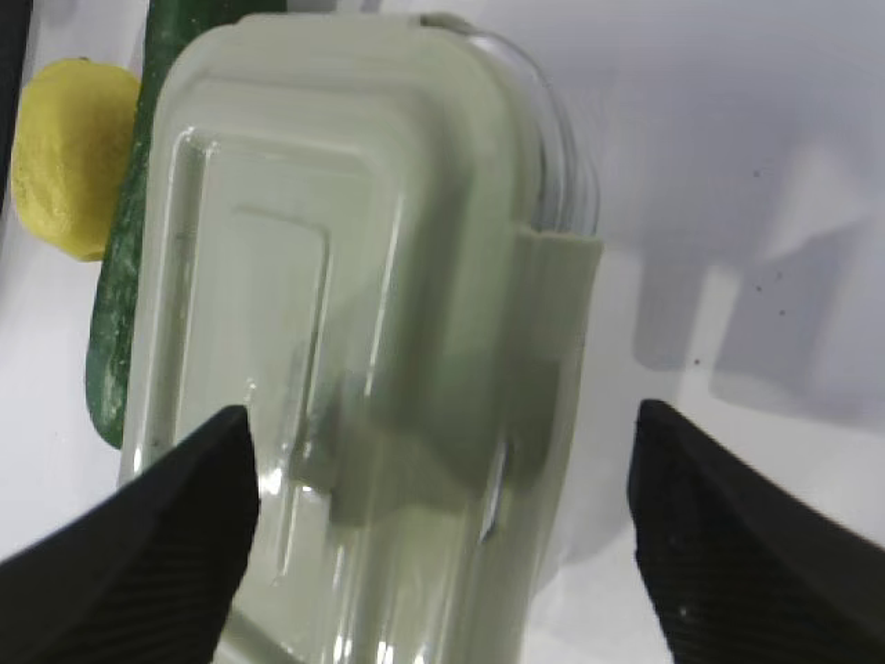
**Switching this landscape shot to portrait by rotating it 90 degrees to the left, is the cucumber at <176, 21> above or below the pale sage-green clip-on lid at <364, 275>?**
below

**Does nudging the pale sage-green clip-on lid at <364, 275> toward the right edge of the picture mean closing in on the cucumber at <176, 21> sideways?**
no

**From which side should air be blown at the lemon at <78, 104> to move it toward the photo's middle, right or left?**
left

**If an ultrasonic sensor beside the lens pinged both, which echo would return first: the lemon at <78, 104> or the pale sage-green clip-on lid at <364, 275>?**
the pale sage-green clip-on lid

**If this were one lens of a stereo pair, which would show the smaller disparity between left and right images: the pale sage-green clip-on lid at <364, 275> or the lemon at <78, 104>?**
the lemon

**If a hand at the photo's centre retreats from the lemon at <78, 104>, does it go left or right?**
right

